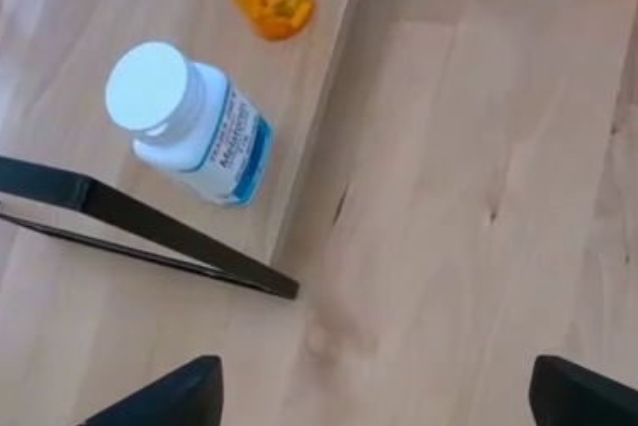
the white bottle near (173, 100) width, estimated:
0.051 m
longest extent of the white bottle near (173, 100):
0.087 m
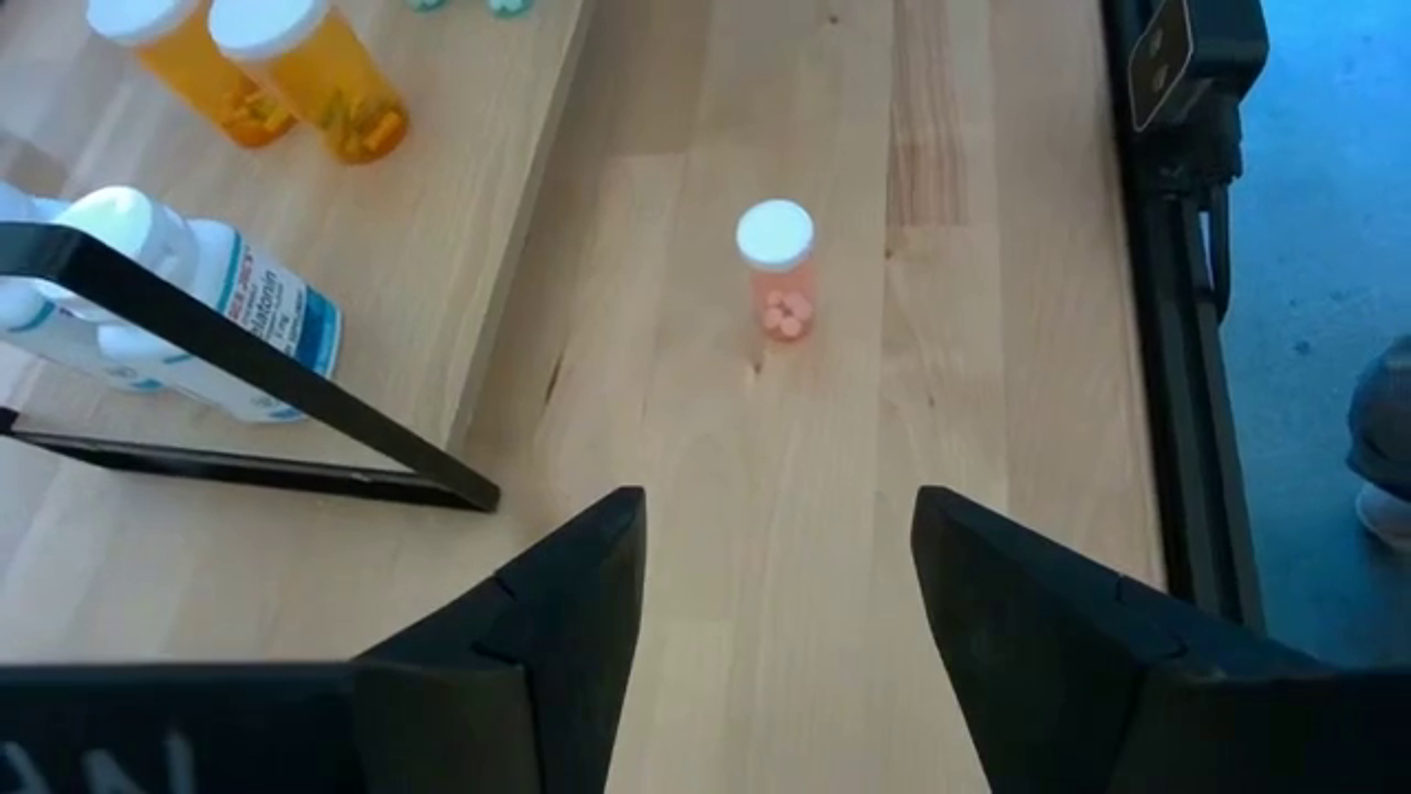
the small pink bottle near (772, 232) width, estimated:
0.023 m
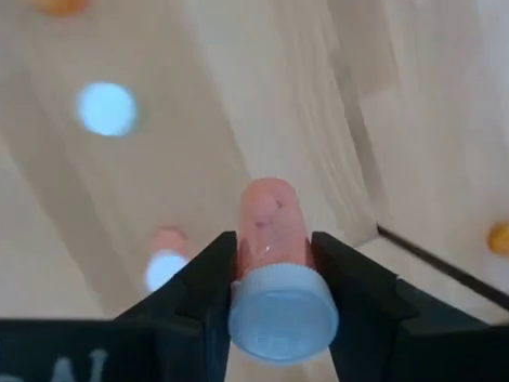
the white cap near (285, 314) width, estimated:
0.024 m
